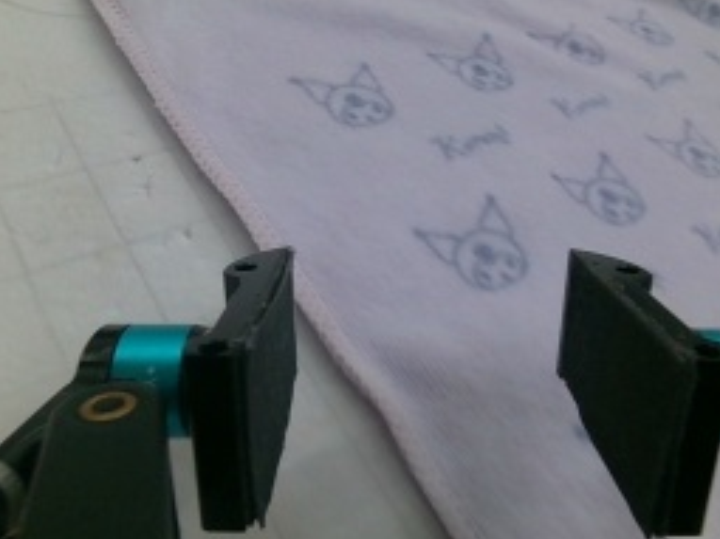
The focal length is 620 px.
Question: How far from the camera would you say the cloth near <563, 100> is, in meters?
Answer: 0.212 meters

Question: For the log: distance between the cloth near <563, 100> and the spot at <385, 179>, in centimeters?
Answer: 8.7 centimeters

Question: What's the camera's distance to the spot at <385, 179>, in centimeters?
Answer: 16.5 centimeters

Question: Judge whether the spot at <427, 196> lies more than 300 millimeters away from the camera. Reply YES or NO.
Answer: NO

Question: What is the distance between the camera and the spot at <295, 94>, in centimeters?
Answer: 17.6 centimeters

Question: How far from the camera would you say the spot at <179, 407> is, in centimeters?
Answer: 7.4 centimeters

